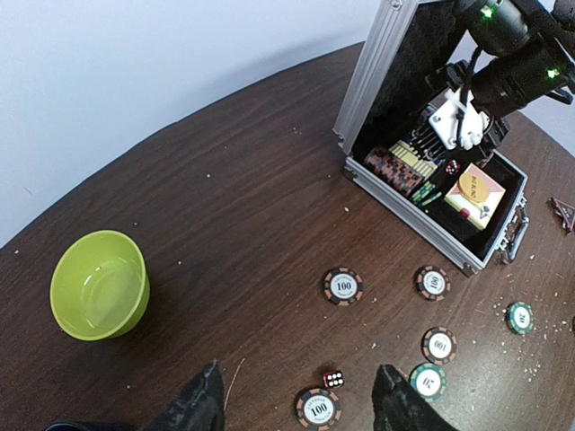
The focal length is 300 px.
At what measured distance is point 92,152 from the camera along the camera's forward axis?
36.6 cm

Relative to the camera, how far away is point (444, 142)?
9.98 inches

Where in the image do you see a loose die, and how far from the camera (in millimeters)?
(332, 379), 243 millimeters

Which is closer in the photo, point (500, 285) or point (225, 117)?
point (500, 285)

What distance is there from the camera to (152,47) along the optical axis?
0.33 m

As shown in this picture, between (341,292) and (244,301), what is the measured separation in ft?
0.32

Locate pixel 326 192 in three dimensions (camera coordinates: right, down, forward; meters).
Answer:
(0.038, -0.040, 0.368)

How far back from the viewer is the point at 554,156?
44.7cm

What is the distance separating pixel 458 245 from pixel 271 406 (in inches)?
9.96

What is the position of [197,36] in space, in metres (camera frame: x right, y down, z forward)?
(-0.143, -0.275, 0.367)

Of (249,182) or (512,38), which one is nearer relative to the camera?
(512,38)

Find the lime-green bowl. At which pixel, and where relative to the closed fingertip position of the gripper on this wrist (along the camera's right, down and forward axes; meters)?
(99, 283), offset (-0.215, 0.010, 0.185)

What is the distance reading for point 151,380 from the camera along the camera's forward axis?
0.804ft

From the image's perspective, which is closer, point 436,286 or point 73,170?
point 436,286

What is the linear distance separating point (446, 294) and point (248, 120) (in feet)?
1.18

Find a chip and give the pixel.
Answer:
[318,409]

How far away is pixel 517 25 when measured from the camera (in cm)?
16.9

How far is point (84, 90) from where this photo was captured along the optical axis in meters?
0.30

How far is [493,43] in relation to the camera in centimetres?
19.3

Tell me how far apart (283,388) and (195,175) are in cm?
27.6
